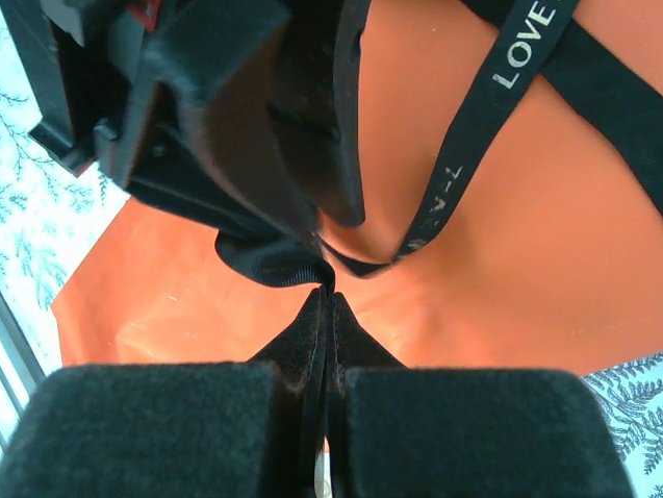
Looking at this photo, is the paper at (539, 260) or pixel (231, 326) farther from where the picture was taken?
Answer: Pixel (231, 326).
Looking at this photo, is the ribbon at (524, 42) or pixel (141, 108) farther from where the picture was taken?
Answer: The ribbon at (524, 42).
Looking at this photo, is pixel (277, 250) or pixel (105, 82) farther from where the picture was taken?
Answer: Pixel (277, 250).
Looking at this photo, is pixel (300, 81) or pixel (39, 267) farther from where the picture was taken?
Answer: Pixel (39, 267).
Is pixel (505, 274) in excess of 40 centimetres from the lens? Write 1 for yes and 0 for no.
Answer: 0
Pixel (231, 326) and the paper at (539, 260): distance?
Answer: Around 16.1 centimetres.
